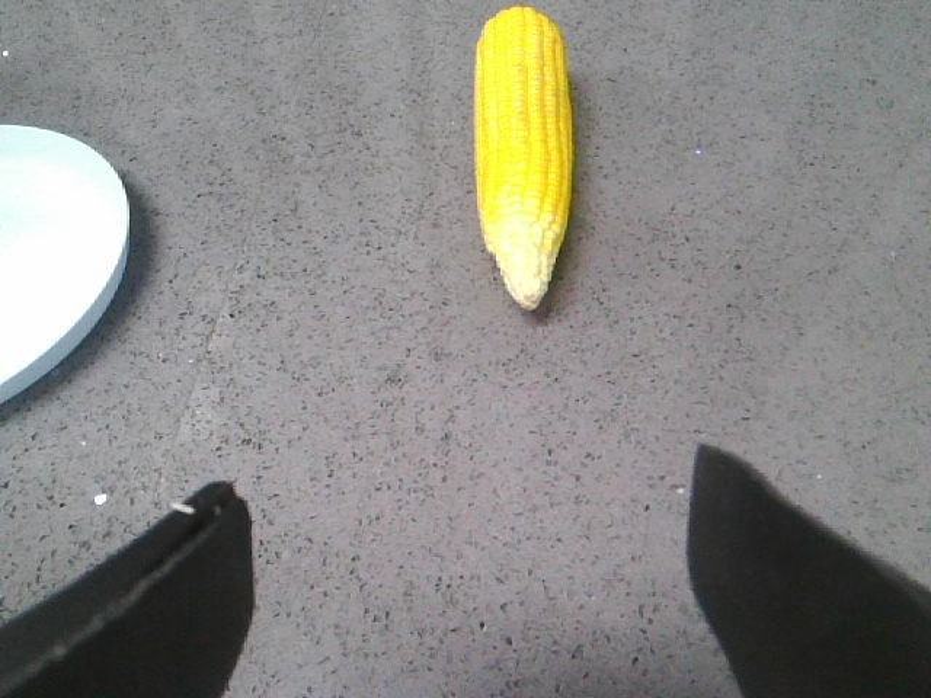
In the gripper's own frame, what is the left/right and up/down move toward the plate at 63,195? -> 20.6 cm to the left and 0.7 cm up
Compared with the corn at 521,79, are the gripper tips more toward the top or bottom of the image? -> bottom
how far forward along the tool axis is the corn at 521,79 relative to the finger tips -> approximately 27.1 cm
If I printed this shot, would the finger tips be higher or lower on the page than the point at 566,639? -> higher
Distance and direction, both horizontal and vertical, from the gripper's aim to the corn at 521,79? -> 2.4 cm to the right and 6.3 cm up
